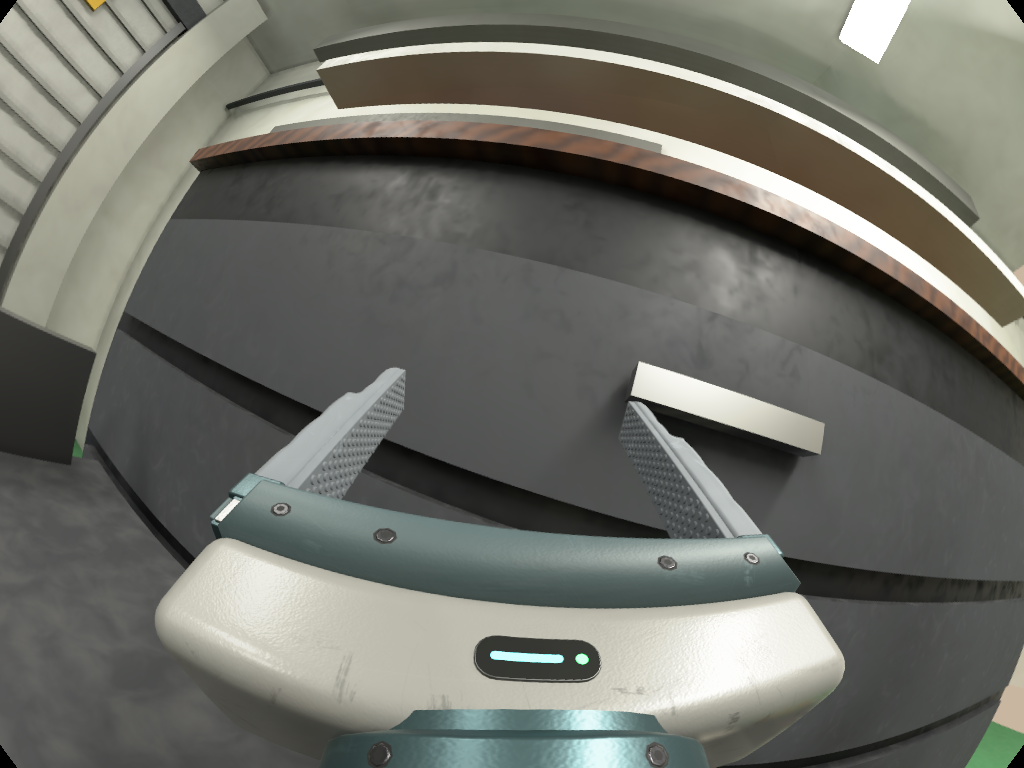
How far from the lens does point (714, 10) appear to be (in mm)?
1086

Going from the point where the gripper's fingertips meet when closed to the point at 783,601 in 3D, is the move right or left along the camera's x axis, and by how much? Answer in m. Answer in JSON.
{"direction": "right", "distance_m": 0.055}

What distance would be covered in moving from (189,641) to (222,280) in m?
0.59

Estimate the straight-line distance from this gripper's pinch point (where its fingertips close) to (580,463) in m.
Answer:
0.14

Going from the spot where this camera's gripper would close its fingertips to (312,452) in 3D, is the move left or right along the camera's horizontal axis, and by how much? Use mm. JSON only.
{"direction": "left", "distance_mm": 65}

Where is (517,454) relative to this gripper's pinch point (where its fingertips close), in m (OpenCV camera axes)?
(0.003, 0.051, 0.124)

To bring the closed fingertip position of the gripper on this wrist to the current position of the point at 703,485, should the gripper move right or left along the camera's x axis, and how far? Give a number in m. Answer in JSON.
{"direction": "right", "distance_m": 0.068}

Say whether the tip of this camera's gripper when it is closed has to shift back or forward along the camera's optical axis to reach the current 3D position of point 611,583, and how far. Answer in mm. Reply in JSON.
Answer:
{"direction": "back", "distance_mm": 145}

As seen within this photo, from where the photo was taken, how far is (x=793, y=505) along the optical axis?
0.29 metres

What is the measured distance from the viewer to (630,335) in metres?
0.35

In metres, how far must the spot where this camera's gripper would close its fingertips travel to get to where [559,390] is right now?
0.14

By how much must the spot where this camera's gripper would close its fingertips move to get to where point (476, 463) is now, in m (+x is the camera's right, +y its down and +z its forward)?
(-0.034, 0.060, 0.126)

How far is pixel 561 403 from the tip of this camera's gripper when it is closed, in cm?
13.8

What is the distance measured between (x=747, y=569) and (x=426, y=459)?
33.0cm

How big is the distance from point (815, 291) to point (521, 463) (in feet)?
1.39

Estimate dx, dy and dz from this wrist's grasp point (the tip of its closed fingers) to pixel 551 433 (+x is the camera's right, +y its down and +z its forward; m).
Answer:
(0.033, 0.032, 0.125)

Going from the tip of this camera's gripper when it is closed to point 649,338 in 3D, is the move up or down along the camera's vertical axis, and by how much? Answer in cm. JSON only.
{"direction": "up", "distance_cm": 5.6}

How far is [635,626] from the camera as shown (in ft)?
0.17

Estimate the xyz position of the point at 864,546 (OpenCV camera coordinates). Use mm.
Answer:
(391, 180, 259)

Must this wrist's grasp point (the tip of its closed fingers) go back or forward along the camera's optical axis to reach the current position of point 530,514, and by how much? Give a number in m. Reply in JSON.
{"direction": "forward", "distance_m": 0.133}
